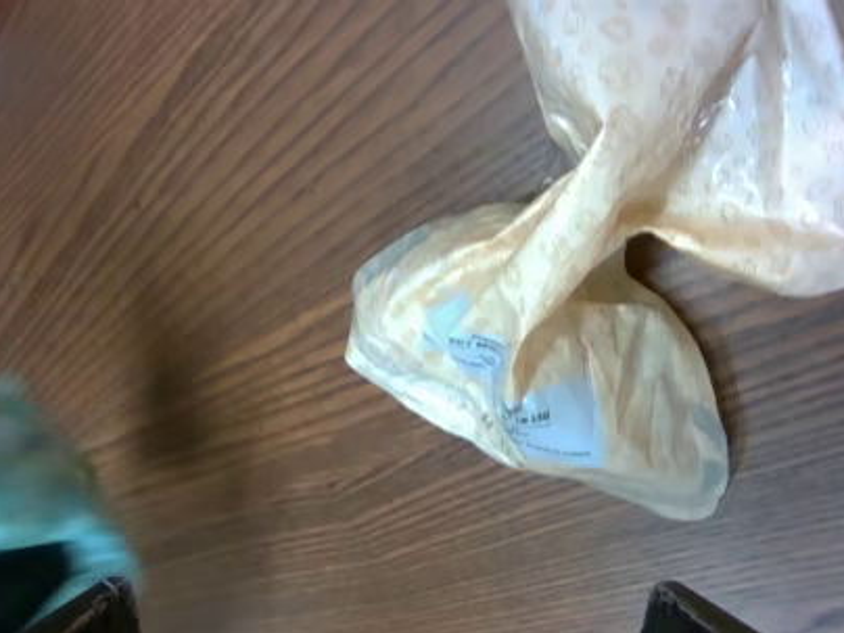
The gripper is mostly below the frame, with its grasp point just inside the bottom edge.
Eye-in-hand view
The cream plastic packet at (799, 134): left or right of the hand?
right

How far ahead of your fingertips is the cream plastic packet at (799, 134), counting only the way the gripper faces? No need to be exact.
around 0.09 meters

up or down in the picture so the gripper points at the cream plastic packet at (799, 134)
up

